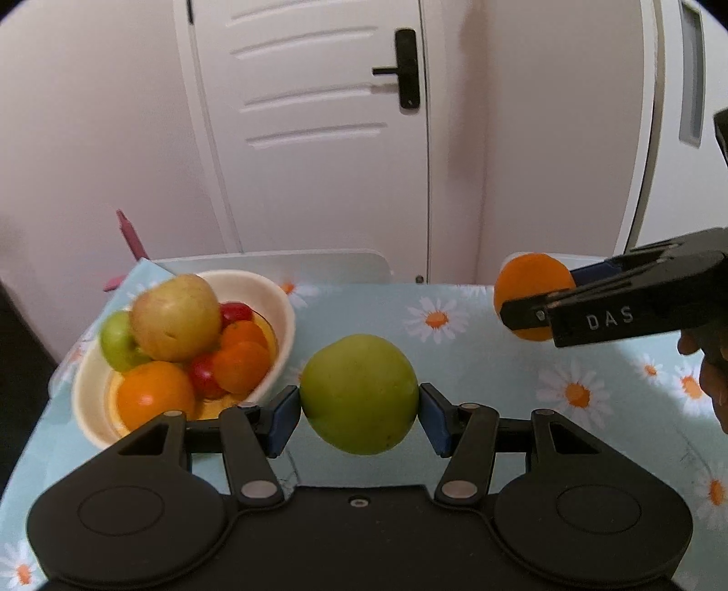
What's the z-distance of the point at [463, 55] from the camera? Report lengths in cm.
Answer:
78.1 cm or so.
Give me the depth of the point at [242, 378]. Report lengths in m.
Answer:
About 0.196 m from the camera.
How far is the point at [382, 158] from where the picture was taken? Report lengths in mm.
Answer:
The depth is 1051 mm.
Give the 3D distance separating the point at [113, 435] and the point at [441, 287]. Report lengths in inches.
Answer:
approx 12.0 in
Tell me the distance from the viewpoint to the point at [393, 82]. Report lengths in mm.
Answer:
I'd estimate 878 mm.
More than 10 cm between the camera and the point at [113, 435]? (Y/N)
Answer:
Y
